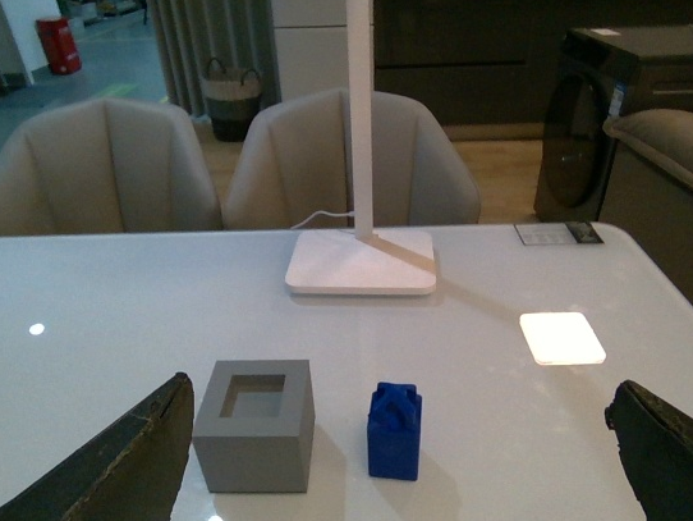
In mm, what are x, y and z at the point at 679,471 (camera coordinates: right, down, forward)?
(54, 34, 78)

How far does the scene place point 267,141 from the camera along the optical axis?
3.146ft

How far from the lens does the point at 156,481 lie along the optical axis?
0.08m

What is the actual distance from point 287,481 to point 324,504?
0.04 metres

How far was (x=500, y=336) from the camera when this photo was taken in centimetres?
61.8

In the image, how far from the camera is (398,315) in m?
0.66

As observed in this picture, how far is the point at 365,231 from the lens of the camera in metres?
0.78

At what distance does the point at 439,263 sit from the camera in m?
0.77

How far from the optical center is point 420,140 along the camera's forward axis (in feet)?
3.23

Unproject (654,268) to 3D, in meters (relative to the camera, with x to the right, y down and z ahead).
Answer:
(0.455, 0.011, 0.735)

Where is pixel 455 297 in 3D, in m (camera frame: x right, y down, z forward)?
(0.150, 0.051, 0.694)

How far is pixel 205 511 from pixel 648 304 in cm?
59.6

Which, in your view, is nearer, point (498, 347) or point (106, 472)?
point (106, 472)

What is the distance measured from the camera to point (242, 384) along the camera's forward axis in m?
0.46

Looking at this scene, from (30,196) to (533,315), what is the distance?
0.93 meters

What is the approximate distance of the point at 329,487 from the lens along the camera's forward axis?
43.7 cm

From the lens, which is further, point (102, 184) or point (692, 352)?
point (102, 184)

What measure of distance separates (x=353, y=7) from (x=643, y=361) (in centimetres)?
54.6

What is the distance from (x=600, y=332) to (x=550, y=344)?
0.07m

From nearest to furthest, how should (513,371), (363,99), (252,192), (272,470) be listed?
(272,470)
(513,371)
(363,99)
(252,192)

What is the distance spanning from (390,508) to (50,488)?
1.317 feet

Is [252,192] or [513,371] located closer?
[513,371]

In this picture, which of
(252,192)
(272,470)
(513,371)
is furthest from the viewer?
(252,192)
